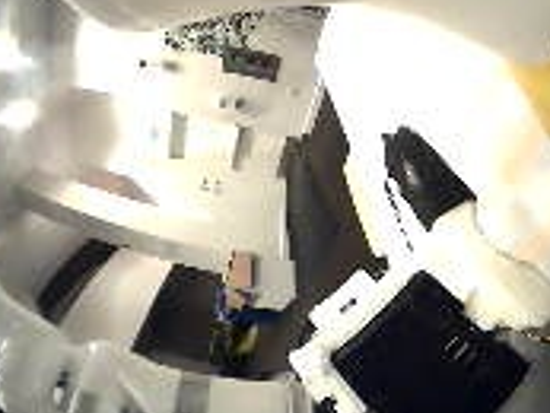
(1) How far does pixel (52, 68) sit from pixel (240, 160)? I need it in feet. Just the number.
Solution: 11.6
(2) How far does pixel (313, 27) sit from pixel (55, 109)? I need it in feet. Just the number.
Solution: 14.3
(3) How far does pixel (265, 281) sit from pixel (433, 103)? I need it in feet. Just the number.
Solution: 8.7
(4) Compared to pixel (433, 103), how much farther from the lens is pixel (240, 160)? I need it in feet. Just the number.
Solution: 11.9
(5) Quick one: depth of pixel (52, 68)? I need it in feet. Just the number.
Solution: 7.8
